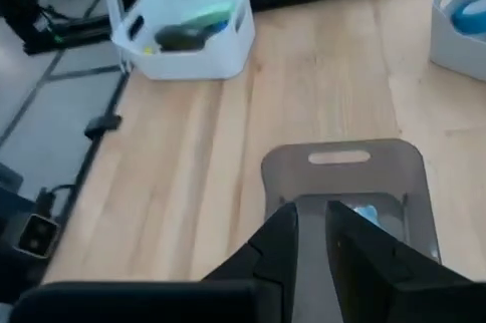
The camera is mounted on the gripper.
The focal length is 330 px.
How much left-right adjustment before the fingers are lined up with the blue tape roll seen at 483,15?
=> Roughly 0.240m to the right.
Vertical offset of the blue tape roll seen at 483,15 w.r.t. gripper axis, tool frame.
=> Shift 0.081m up to line up.
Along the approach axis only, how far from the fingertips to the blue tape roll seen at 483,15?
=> That'd be 0.334m.
